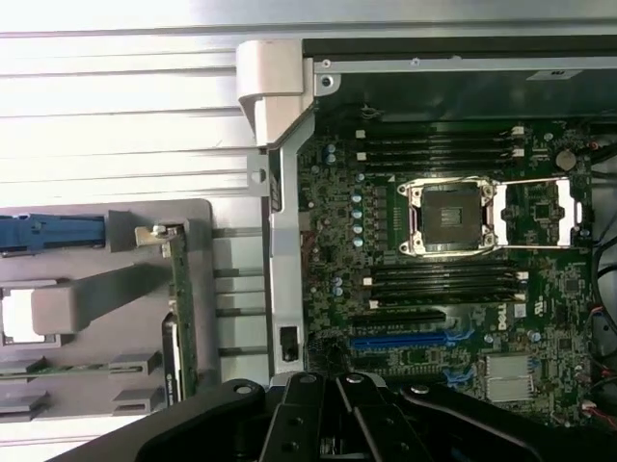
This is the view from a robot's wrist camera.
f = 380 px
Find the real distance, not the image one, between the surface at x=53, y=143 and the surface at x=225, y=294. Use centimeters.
around 22.4 centimeters
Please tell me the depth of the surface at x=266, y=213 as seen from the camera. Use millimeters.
around 351 millimeters
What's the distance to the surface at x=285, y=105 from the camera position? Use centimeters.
around 20.9 centimeters
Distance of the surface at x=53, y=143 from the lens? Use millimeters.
around 369 millimeters
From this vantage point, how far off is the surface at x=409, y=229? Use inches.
around 14.2 inches
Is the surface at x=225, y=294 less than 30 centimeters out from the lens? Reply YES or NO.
NO
